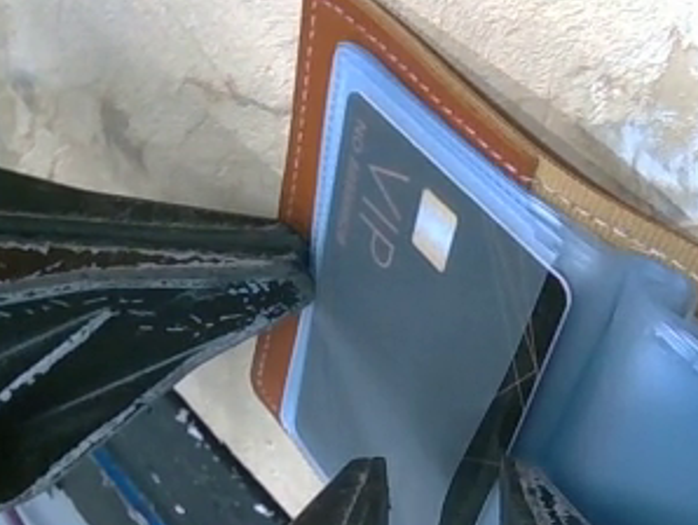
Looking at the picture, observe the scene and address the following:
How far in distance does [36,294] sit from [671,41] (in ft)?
0.34

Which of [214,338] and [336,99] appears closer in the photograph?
[336,99]

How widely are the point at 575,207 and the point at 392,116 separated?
35mm

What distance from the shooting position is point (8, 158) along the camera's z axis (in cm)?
31.6

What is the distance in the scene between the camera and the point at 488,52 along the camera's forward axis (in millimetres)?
137

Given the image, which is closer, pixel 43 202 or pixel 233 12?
pixel 43 202

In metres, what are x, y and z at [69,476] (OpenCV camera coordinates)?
(-0.107, 0.083, 0.359)

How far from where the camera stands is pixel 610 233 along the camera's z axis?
0.12 metres

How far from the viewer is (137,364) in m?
0.18

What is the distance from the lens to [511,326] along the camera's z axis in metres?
0.13

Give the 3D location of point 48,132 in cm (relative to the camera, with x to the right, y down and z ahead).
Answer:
(-8.6, -3.7, 28.1)

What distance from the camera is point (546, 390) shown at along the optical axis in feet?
0.43

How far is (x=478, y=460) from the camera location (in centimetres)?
14.6

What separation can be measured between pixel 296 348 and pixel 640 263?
9.4 centimetres

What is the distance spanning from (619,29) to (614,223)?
0.03 meters

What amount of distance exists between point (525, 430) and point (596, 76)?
0.05 metres

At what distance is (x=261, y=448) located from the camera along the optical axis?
0.24m

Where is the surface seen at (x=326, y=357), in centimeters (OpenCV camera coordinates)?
(-0.4, 1.9, 18.4)

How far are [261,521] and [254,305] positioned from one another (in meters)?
0.09

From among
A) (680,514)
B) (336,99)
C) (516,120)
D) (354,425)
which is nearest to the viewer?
(680,514)

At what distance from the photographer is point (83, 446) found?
18.4cm

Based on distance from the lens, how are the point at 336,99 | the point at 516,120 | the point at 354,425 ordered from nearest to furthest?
the point at 516,120, the point at 336,99, the point at 354,425

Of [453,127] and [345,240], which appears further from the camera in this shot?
[345,240]
